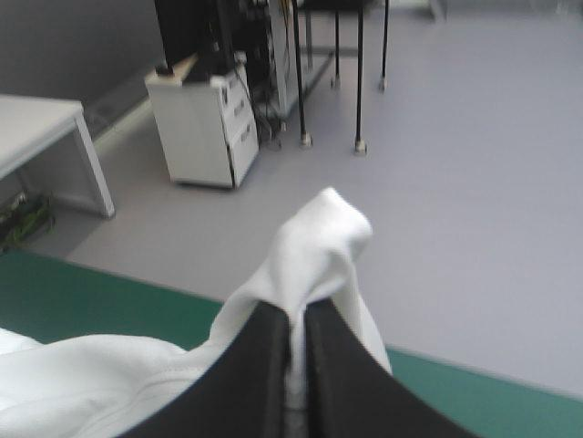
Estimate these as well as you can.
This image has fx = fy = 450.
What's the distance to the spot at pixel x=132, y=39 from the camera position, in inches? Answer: That's 114.3 in.
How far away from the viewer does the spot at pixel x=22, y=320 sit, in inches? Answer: About 32.5 in.
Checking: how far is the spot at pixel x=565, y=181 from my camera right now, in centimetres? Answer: Depth: 211.6 cm.
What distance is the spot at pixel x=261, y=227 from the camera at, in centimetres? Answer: 203.9 cm or so.
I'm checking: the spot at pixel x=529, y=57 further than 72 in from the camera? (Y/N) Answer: Y
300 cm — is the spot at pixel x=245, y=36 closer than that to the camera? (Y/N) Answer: Y
